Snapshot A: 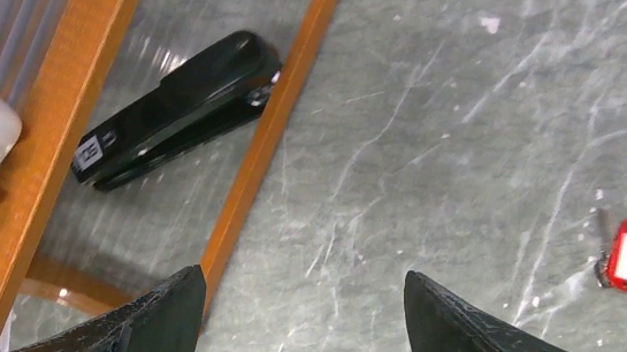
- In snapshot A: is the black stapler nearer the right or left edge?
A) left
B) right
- A)
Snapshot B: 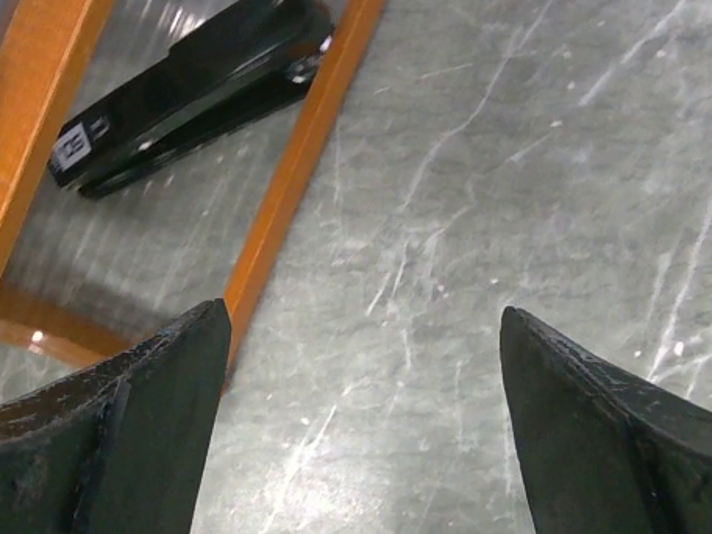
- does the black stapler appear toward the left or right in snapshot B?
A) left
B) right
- A)
